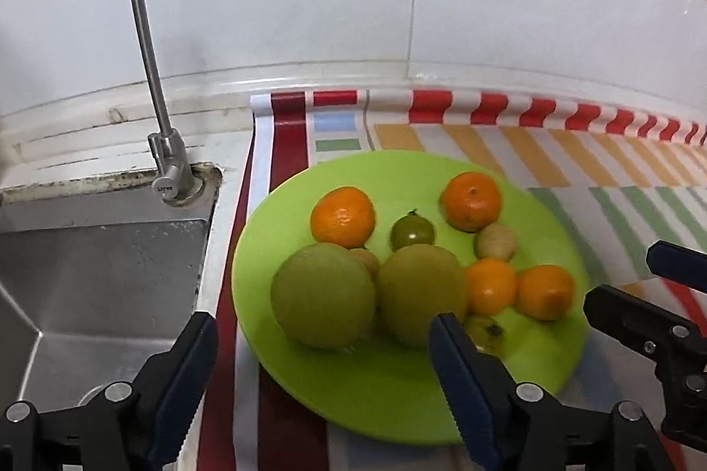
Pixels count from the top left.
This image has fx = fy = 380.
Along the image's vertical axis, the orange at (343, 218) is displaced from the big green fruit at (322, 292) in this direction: up.
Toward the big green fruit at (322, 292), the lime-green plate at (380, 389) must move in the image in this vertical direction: up.
